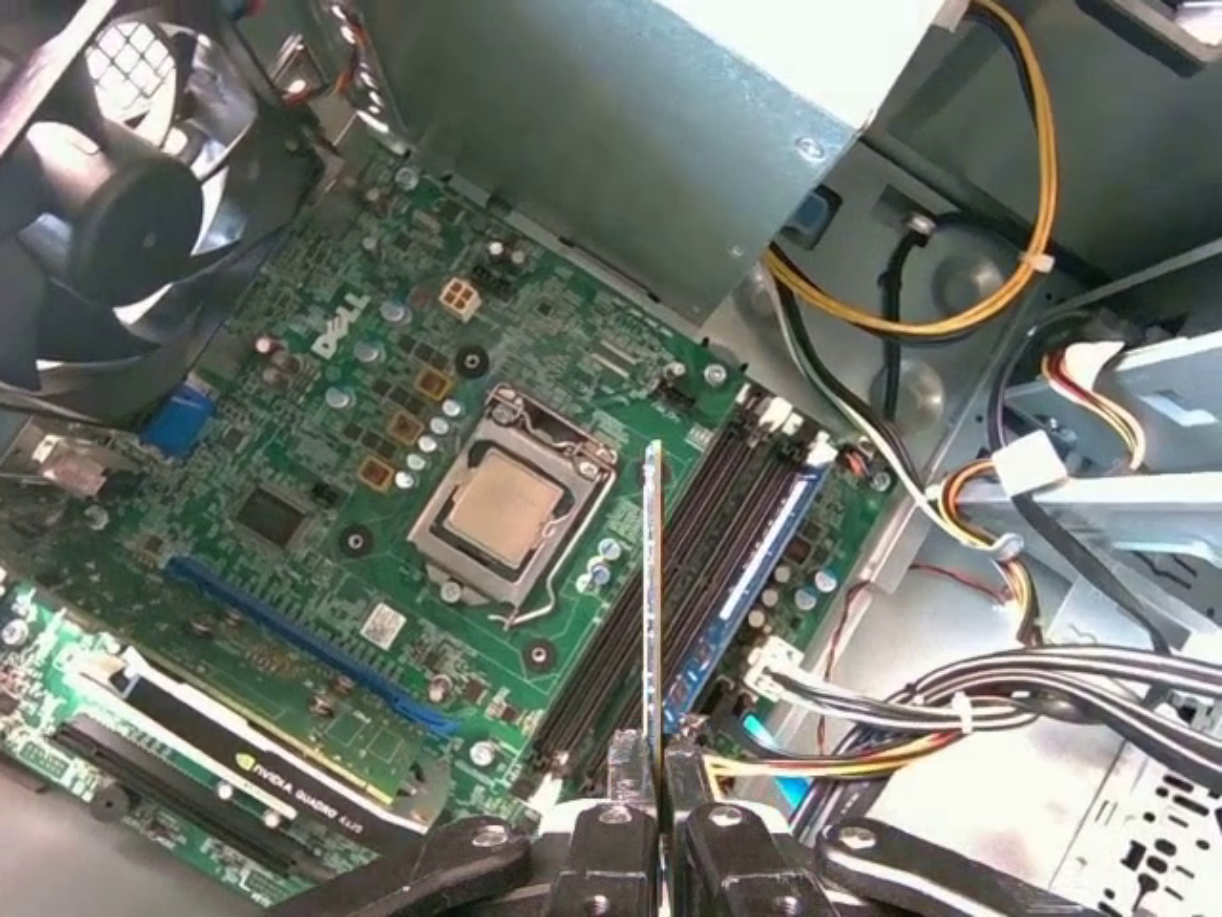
Suppose a cable pulls the fan and the processor socket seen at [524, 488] toward the lens at the same speed. Does the fan arrive first?
Answer: yes
Does the fan fail to be nearer the camera than the processor socket?
Answer: no
Would shifting the processor socket a little to the right in the picture bring it closer to the fan there?
Answer: no
Viewed from the camera, which direction does the fan move if it trades places with the processor socket: right or left?
Answer: right
